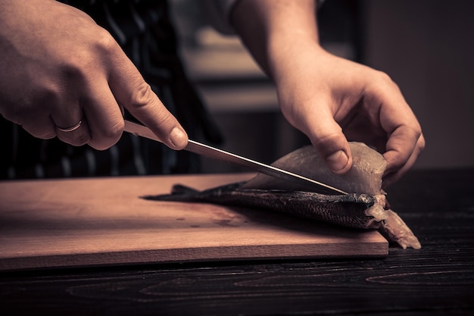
**Now determine: the spot at pixel <85, 92> or the spot at pixel <286, 54>, which is farther from the camera?**
the spot at pixel <286, 54>

**Tell me the distance from the viewpoint to the knife.**
around 31 in

**Checking: how far is the spot at pixel <321, 120> from my camera right now?**
around 32 in

**How far is the spot at pixel <160, 9> from where the picture was taken?**
around 43 in

**How long would a straight line from the knife seen at <234, 159> to the spot at pixel <85, 92> be?**
around 6 in

**How far is the spot at pixel <321, 120> located from the spot at pixel <160, 9>?**
around 15 in

